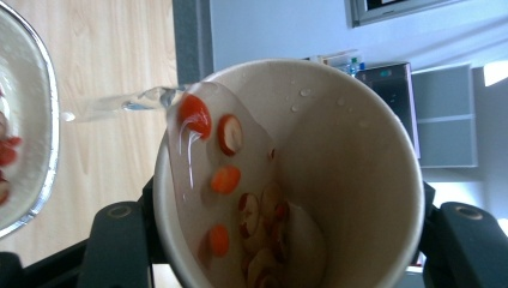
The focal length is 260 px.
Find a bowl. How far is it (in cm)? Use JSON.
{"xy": [324, 129], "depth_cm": 11.5}
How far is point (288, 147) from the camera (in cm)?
13.6
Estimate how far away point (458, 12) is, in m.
1.143
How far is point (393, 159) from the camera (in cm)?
8.1
